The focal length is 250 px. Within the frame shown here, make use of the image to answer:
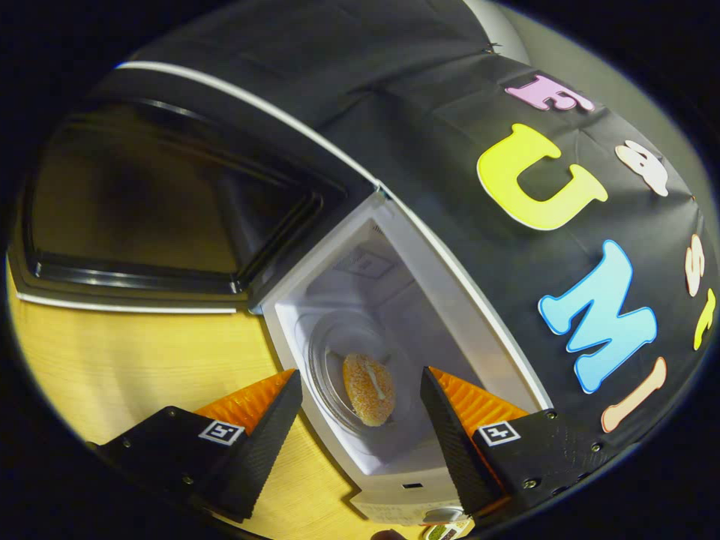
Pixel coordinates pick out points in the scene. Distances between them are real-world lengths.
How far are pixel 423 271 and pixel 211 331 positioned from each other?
0.812ft

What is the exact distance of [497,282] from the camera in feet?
1.695

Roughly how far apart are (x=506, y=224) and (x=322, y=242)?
0.499m

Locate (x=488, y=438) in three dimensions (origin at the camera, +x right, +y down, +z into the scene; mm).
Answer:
(45, 67, 55)

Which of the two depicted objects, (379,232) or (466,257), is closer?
(379,232)

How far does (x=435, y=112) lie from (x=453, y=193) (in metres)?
0.344

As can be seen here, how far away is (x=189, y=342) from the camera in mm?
205

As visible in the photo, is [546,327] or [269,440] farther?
[546,327]

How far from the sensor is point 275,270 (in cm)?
25.7

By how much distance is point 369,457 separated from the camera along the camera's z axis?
0.200m

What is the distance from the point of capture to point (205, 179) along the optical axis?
0.124m

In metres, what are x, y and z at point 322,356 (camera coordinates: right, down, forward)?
(-0.048, 0.123, 0.283)

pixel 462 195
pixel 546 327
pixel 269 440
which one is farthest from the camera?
pixel 462 195

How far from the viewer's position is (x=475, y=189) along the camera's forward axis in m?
0.556

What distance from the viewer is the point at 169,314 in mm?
206

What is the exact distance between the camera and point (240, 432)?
6.2 cm

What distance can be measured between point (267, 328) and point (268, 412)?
241 mm

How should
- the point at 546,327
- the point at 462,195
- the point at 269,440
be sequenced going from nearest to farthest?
the point at 269,440, the point at 546,327, the point at 462,195

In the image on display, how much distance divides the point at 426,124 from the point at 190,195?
72.6 centimetres

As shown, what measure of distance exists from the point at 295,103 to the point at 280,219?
75.5cm

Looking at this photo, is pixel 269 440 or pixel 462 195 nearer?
pixel 269 440

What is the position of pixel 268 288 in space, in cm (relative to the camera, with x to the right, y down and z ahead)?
(-11.0, 2.5, 27.4)

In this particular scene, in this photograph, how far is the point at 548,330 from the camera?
428mm
